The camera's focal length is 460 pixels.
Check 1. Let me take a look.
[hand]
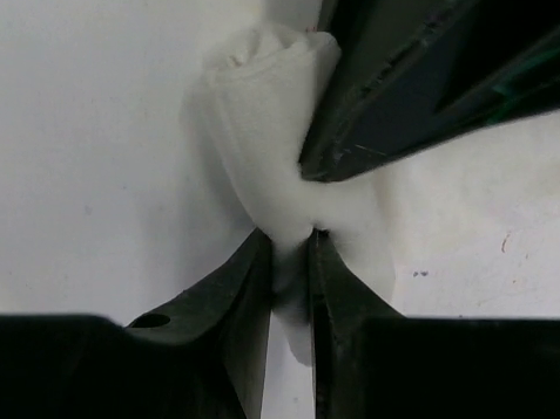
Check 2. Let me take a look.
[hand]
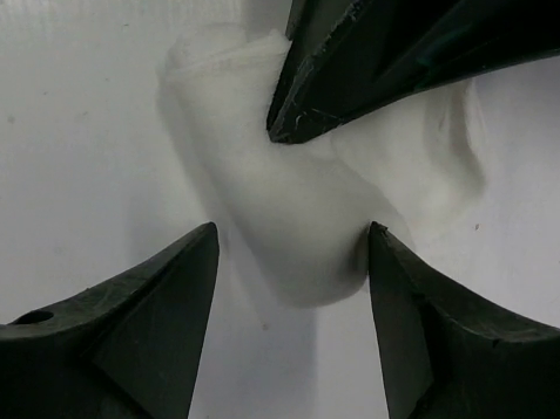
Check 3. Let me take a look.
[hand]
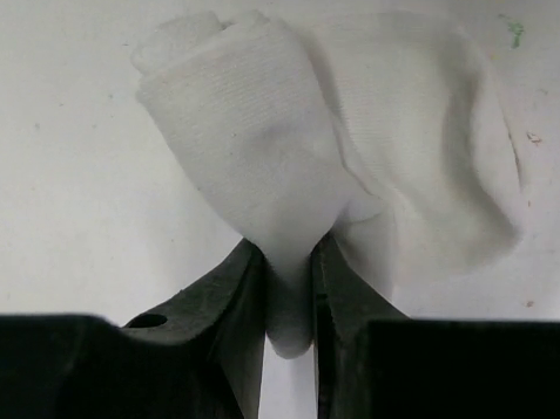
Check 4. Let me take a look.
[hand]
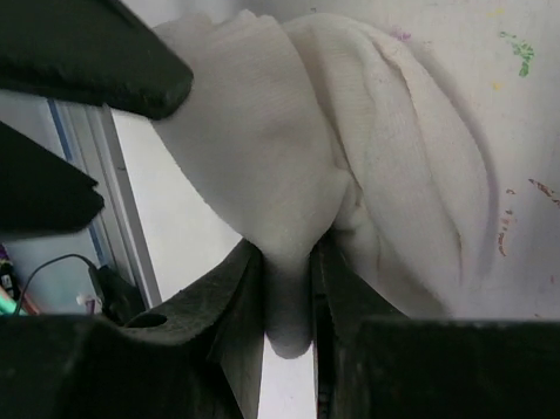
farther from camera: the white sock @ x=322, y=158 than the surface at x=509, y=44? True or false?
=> true
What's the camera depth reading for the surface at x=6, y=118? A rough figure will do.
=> ~403 mm
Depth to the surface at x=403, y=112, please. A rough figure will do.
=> ~115 mm
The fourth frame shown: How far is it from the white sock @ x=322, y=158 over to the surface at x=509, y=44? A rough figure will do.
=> ~55 mm
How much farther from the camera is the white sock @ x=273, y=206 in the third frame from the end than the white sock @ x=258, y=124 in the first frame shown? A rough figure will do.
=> 39 mm
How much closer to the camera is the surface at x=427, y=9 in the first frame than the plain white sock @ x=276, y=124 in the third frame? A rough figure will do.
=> 60 mm
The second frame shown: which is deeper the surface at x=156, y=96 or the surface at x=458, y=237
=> the surface at x=458, y=237
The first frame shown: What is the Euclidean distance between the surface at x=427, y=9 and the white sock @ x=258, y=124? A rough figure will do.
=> ~69 mm
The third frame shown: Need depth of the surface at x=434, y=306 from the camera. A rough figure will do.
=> ~166 mm
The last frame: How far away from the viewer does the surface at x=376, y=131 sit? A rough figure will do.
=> ~120 mm
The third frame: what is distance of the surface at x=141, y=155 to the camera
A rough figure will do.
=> ~160 mm
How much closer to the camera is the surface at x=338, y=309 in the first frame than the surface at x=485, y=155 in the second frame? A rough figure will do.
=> 110 mm
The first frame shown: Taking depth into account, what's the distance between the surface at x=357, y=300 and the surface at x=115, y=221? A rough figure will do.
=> ~90 mm
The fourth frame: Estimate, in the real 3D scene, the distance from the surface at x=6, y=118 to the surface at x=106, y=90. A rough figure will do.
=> ~395 mm
